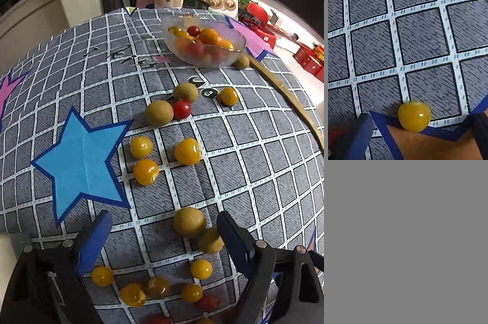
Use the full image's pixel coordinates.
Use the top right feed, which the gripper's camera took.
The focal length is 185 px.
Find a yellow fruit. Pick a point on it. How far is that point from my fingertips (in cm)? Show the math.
Where the fingertips would meet: pixel (423, 119), depth ~ 12.9 cm
Yellow fruit: pixel (415, 115), depth ~ 11.3 cm
Ahead = object depth - fingertip depth = 11.3 - 12.9 = -1.6 cm
Right of the fingertips ~ -0.6 cm
Down from the fingertips ~ -0.7 cm
Straight-line distance = sqrt(ahead**2 + right**2 + down**2) = sqrt((-1.6)**2 + (-0.6)**2 + (-0.7)**2) = 1.8 cm
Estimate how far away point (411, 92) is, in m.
0.130
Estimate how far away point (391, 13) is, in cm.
13.7
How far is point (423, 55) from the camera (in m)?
0.131
